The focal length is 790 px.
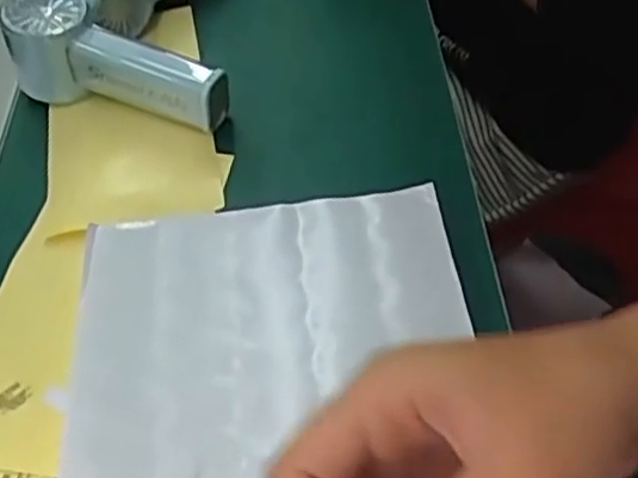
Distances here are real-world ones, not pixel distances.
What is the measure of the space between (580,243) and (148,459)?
70.3cm

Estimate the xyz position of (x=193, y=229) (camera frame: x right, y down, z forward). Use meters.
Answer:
(-0.069, -0.005, 0.439)

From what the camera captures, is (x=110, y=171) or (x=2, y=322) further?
(x=110, y=171)

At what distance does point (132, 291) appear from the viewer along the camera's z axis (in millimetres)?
422

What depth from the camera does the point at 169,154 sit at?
50.0 centimetres

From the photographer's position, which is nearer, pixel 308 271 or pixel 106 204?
pixel 308 271

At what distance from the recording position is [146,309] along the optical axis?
415mm

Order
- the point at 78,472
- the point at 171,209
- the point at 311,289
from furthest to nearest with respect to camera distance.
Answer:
the point at 171,209 > the point at 311,289 > the point at 78,472

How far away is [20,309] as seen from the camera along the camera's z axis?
17.09 inches

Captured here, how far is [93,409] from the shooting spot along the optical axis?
1.261 ft

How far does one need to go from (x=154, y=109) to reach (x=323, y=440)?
344 millimetres

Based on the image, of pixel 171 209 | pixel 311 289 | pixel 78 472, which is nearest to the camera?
pixel 78 472

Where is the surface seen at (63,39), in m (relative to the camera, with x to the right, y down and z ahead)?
(-0.162, -0.127, 0.510)

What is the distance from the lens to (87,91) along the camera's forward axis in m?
0.528

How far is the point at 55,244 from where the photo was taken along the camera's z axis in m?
0.461

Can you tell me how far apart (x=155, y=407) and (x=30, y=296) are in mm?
110

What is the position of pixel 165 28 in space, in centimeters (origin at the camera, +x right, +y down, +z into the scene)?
(-11.4, -15.7, 59.2)

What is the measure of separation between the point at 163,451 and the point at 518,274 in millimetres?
982

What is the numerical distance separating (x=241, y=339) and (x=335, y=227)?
0.080m

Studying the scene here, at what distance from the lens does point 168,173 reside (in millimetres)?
491

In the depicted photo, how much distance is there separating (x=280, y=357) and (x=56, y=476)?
0.377 feet

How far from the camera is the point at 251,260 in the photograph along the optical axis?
0.426 metres
